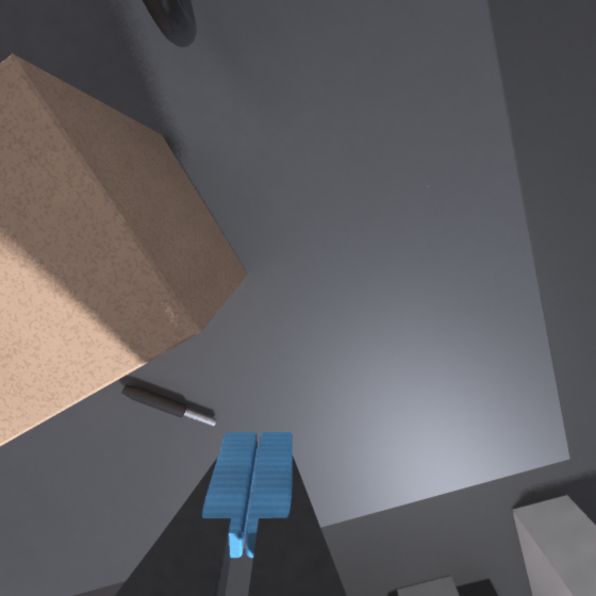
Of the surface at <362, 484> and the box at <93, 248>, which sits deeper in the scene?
the surface at <362, 484>
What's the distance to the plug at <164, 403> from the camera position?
approx. 18.9 centimetres
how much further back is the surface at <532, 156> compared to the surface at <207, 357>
approx. 82.6 centimetres
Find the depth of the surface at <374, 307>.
approx. 18.3 centimetres
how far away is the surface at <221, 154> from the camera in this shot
approx. 16.5 centimetres
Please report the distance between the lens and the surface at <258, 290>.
approx. 18.1 centimetres
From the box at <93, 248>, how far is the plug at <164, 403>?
approx. 12.4 centimetres
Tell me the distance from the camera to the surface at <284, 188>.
approx. 16.9 centimetres
